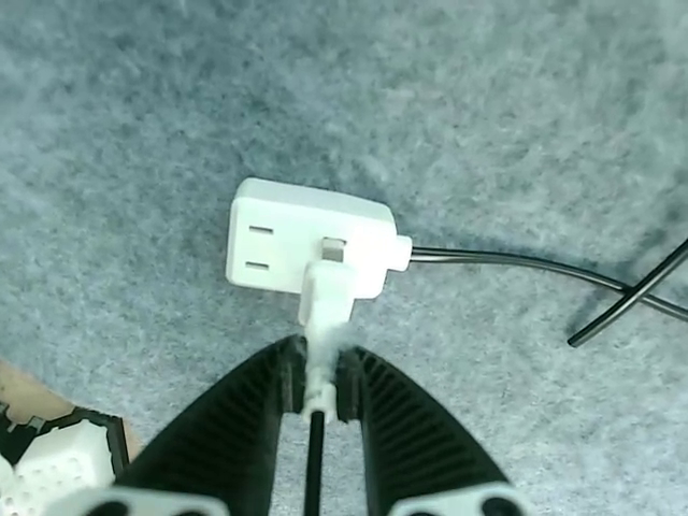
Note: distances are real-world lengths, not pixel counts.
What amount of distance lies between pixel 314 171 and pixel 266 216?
0.106 feet

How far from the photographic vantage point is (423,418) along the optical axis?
0.324 feet

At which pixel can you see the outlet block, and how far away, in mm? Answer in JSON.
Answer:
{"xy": [285, 230], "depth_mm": 145}

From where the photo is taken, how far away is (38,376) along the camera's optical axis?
8.26 inches

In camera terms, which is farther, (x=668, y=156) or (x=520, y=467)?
(x=520, y=467)

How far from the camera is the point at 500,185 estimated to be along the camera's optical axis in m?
0.172

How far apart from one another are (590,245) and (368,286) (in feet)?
0.295

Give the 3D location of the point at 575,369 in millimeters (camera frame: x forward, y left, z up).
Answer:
(206, -93, -47)

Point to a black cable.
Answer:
(505, 261)

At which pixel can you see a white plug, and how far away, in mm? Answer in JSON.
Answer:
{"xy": [326, 291], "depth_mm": 134}

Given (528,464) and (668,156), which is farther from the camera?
(528,464)

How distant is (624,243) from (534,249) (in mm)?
34

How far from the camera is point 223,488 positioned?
0.264 ft

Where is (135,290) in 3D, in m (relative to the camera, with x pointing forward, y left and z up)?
(0.190, 0.086, -0.012)

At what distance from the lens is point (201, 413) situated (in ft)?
0.316

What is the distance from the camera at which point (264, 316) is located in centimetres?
19.6

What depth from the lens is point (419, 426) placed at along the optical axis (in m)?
0.097

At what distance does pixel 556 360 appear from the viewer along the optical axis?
203 millimetres

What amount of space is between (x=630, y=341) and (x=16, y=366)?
257 millimetres
